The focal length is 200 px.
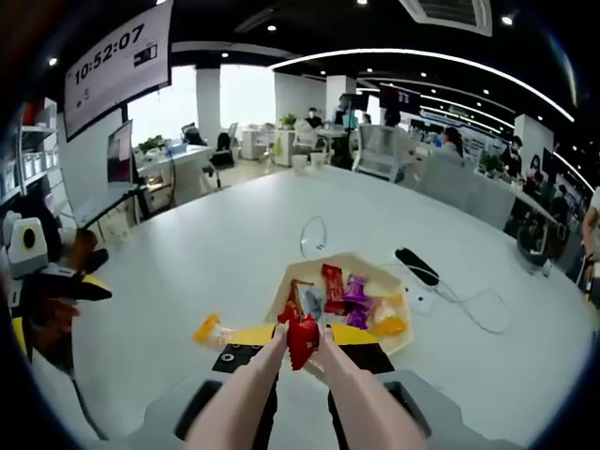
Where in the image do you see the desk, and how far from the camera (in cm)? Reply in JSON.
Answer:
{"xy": [216, 245], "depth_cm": 41.9}

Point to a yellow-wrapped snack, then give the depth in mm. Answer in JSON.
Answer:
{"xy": [208, 331], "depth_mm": 229}

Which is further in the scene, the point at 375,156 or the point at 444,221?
the point at 375,156

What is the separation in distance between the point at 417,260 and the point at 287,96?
6066 millimetres

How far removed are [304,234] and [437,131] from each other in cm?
663.4

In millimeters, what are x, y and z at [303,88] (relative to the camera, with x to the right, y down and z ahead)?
(-5, -4519, 5026)

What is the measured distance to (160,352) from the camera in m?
0.193

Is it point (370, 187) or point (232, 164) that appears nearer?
point (370, 187)

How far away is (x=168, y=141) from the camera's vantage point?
1.923 metres

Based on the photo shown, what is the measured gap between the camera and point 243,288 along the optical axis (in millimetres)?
320

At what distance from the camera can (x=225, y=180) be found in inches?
127.39

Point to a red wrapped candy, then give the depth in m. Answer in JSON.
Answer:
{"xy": [302, 338], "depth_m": 0.116}

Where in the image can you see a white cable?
(473,305)

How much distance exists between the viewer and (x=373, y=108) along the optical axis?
4909 mm

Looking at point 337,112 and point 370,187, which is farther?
point 337,112

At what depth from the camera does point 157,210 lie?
7.624 feet

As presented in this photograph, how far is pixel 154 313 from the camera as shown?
0.811 feet

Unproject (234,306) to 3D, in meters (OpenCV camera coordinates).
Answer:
(-0.108, 0.116, 0.287)

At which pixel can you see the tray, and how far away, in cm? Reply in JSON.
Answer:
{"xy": [319, 264], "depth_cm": 34.2}

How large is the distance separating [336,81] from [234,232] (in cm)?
643.7

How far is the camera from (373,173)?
1881 mm

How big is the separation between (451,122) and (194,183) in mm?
6760
